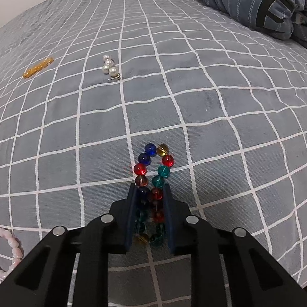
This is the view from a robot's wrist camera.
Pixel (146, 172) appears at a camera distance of 12.4cm.
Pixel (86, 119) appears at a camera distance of 14.6cm.
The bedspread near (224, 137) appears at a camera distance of 13.3cm.
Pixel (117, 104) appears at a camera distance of 15.1cm.
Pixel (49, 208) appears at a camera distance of 11.3cm.
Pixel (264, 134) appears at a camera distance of 12.9cm.
